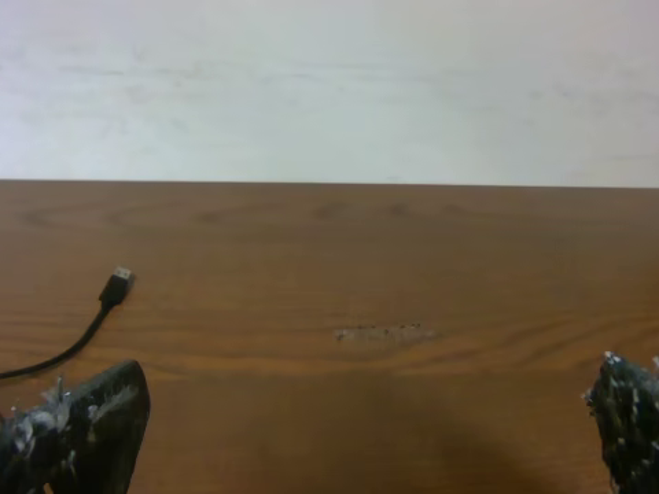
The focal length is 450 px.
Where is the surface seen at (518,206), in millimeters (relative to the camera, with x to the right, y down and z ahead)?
(243, -52, 555)

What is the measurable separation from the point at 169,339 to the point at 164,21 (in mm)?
363

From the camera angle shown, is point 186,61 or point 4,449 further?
point 186,61

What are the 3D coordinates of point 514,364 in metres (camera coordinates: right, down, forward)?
(0.139, 0.088, 0.324)

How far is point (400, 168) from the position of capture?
23.45 inches

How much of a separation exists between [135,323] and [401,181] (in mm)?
380

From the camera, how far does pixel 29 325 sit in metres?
0.364

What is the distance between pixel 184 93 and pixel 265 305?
1.003 feet

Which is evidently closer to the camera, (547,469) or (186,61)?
(547,469)

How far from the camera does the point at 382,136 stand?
22.56 inches

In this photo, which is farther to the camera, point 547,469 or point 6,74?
point 6,74

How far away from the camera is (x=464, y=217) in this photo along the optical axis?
1.729ft

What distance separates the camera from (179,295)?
1.302ft

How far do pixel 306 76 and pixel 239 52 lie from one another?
0.264 feet

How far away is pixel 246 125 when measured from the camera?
56.3 cm

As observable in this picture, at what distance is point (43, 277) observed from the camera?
1.374 feet

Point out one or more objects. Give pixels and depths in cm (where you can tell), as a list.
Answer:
- black cord [22,371]
- pale wall [338,81]: 53.8 cm

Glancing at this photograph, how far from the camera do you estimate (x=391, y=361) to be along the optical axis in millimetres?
328
